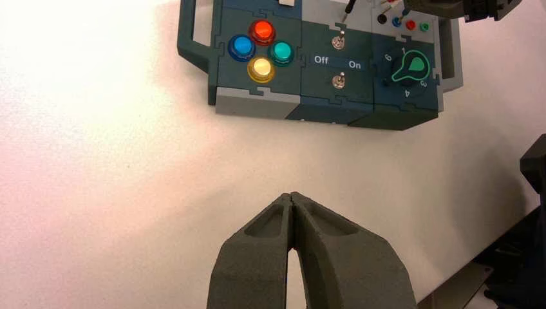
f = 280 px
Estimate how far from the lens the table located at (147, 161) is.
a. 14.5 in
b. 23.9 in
a.
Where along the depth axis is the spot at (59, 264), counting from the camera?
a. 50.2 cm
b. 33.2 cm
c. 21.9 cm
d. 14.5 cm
b.
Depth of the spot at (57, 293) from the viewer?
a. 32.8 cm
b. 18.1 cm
a.
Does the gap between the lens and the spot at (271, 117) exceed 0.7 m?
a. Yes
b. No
b.
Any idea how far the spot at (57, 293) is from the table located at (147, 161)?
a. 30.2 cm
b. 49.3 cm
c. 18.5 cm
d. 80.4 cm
c.
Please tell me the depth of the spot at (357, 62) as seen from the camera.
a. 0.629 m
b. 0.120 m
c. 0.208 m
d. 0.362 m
d.
